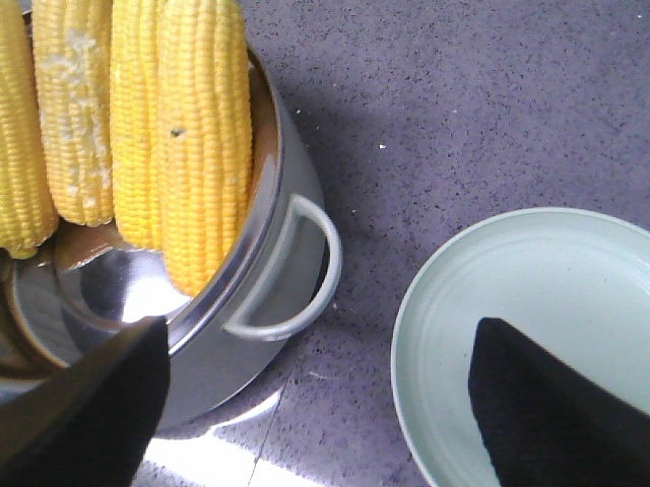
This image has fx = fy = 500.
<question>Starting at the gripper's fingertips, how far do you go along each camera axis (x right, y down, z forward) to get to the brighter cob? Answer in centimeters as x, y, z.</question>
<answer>-18.1, -3.7, 18.9</answer>
